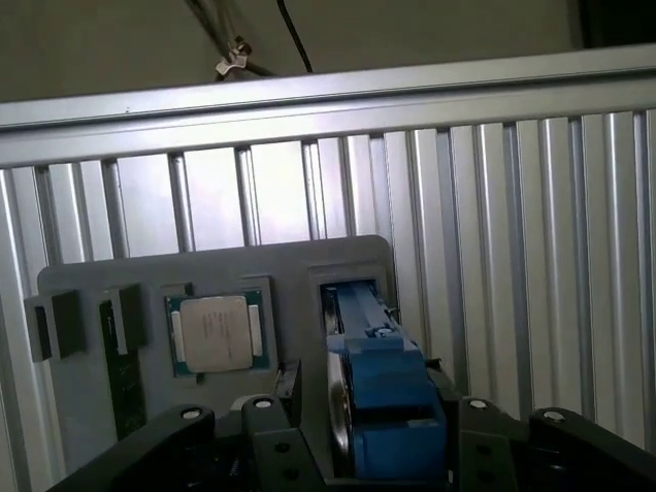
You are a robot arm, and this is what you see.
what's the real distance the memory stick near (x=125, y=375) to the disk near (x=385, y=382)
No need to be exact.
18 cm.

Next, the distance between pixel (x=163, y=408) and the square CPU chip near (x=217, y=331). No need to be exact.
6 cm.

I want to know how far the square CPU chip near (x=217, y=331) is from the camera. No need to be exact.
22 cm.

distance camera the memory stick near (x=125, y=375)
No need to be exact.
22 cm.

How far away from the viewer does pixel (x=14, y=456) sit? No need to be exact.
25 cm.

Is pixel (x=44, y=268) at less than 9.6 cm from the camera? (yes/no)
No.

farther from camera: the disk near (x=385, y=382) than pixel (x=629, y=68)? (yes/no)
No.

